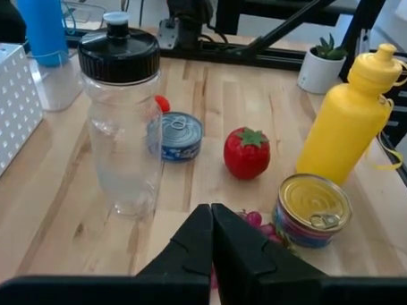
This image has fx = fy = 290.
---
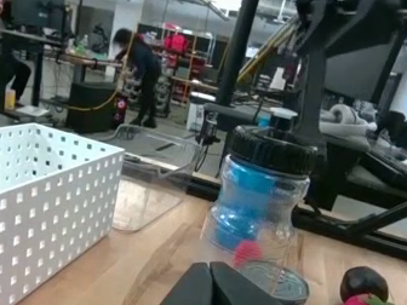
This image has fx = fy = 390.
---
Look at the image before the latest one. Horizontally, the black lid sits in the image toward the left.
